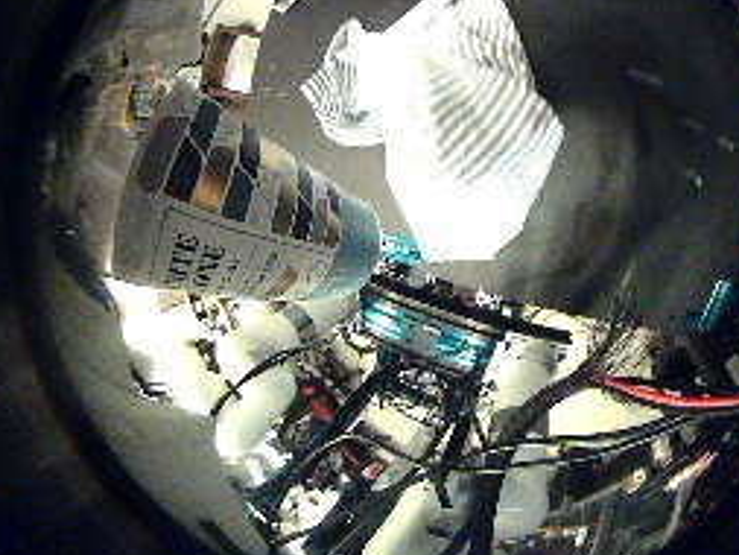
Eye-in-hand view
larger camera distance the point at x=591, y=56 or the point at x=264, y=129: The point at x=264, y=129.
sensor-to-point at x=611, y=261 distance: 16 centimetres.
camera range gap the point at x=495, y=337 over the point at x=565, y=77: 28 centimetres.
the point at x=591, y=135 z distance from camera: 12 centimetres.
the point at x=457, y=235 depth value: 25 centimetres.
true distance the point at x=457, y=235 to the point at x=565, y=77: 23 centimetres.
